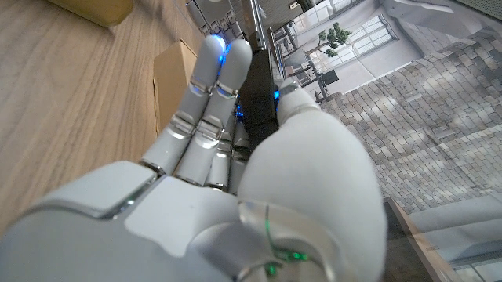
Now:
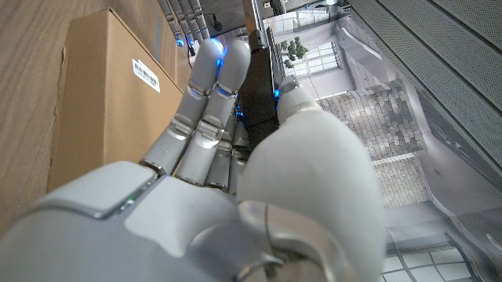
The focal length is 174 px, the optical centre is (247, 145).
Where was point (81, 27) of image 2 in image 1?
[162, 61]
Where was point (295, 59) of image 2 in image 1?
[337, 45]
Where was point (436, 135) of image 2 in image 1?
out of view
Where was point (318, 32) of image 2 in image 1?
[358, 10]
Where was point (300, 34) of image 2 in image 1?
[338, 19]
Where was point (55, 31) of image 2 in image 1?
[147, 68]
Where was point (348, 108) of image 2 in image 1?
[418, 79]
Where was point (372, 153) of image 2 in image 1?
[467, 124]
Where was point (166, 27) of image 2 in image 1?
hidden
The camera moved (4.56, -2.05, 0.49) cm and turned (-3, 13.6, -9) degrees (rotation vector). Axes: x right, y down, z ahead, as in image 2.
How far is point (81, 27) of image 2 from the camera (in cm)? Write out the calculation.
Match in image 1: (162, 61)
Lens distortion: small, but non-square pixels can throw off triangulation
Depth by eye: about 23.6 cm
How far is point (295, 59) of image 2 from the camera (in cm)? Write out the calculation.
Match in image 1: (337, 45)
Lens distortion: small, but non-square pixels can throw off triangulation
Depth by eye: about 83.8 cm
